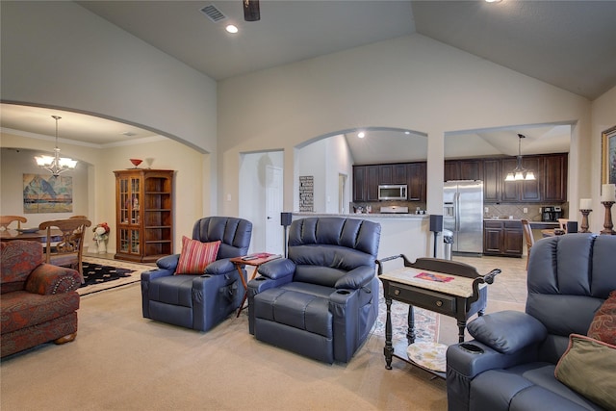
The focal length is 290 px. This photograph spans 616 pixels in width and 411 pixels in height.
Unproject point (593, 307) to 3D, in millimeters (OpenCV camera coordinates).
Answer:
(1570, 561, 1580)

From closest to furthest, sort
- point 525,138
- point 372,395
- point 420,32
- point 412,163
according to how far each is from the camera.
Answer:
point 372,395 < point 420,32 < point 525,138 < point 412,163

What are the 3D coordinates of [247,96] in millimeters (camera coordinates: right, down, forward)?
(-1120, -2025, 5348)

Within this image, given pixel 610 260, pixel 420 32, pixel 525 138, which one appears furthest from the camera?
pixel 525 138

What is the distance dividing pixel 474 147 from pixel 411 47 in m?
4.27

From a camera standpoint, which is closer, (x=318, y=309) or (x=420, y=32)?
(x=318, y=309)

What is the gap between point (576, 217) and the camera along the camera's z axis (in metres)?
3.40

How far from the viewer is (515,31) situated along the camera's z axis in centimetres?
288

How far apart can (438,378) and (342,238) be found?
142 centimetres

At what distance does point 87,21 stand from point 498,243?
859 centimetres

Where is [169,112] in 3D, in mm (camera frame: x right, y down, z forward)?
(-2277, -1539, 4734)

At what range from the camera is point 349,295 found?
2.30m

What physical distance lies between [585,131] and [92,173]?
970 cm

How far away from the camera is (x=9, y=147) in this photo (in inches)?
231

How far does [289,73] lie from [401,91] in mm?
1978

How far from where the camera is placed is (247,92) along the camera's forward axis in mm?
5344

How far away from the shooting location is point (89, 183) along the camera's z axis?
7.50m

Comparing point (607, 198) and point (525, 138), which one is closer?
point (607, 198)

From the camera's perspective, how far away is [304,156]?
7.11m

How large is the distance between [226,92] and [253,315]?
14.5 feet

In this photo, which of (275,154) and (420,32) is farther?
(275,154)

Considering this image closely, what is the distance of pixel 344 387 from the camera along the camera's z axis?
6.76ft

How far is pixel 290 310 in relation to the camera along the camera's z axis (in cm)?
244
